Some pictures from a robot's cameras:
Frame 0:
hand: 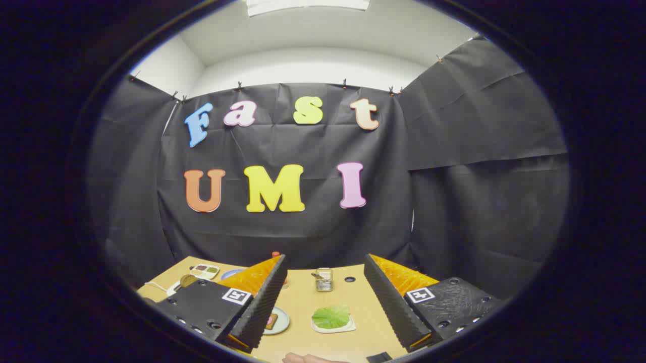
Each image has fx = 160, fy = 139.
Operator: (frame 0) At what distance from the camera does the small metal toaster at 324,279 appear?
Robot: 0.586 meters
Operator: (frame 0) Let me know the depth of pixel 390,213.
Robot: 0.954 meters
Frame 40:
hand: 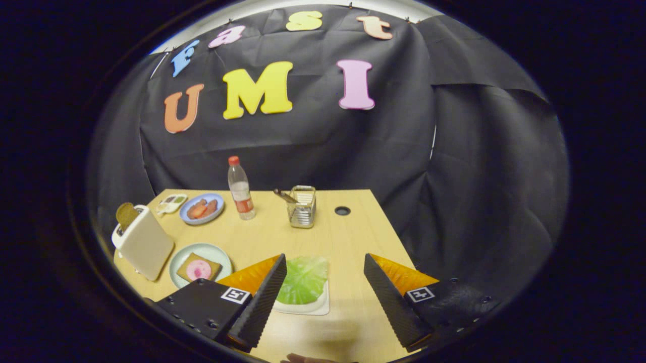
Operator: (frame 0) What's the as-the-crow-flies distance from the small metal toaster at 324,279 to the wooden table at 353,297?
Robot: 0.164 meters
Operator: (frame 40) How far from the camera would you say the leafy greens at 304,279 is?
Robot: 0.286 meters
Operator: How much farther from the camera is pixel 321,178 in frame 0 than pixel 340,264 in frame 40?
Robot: 0.614 meters
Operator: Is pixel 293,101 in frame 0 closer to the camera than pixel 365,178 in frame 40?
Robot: no
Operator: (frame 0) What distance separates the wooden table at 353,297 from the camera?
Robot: 0.517 meters
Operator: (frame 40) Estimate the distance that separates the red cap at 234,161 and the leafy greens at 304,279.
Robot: 0.393 meters
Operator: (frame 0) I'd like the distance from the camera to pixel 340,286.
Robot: 0.618 meters
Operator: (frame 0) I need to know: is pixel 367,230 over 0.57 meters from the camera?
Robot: yes
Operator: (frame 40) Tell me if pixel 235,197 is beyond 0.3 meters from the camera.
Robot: yes
